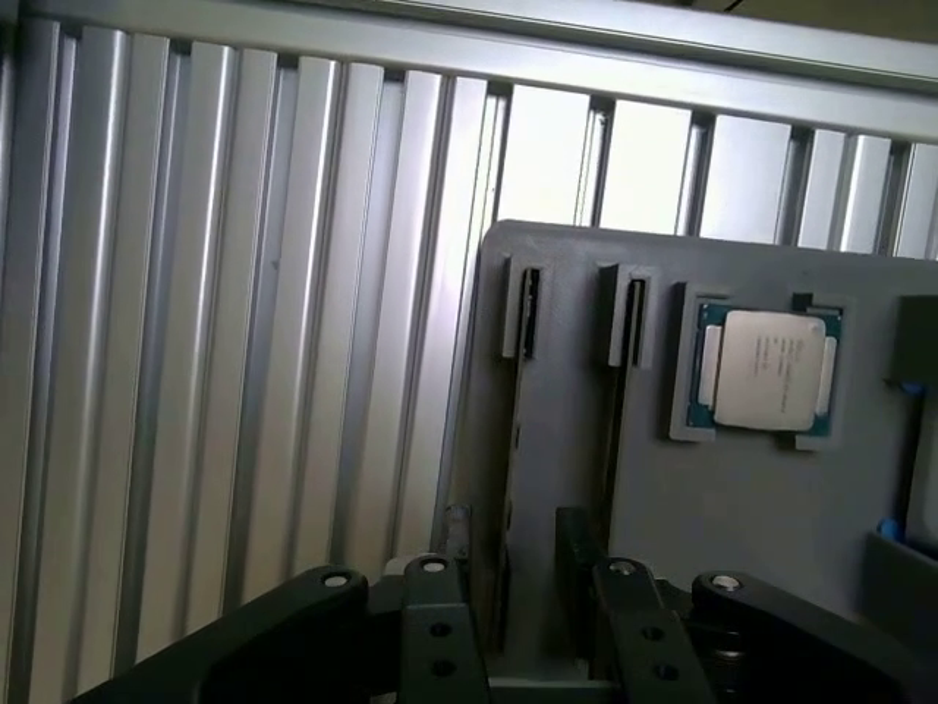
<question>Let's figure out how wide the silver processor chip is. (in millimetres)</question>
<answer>In reality, the silver processor chip is 39 mm wide.</answer>
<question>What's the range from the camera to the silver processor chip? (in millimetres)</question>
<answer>The range from the camera to the silver processor chip is 205 mm.</answer>
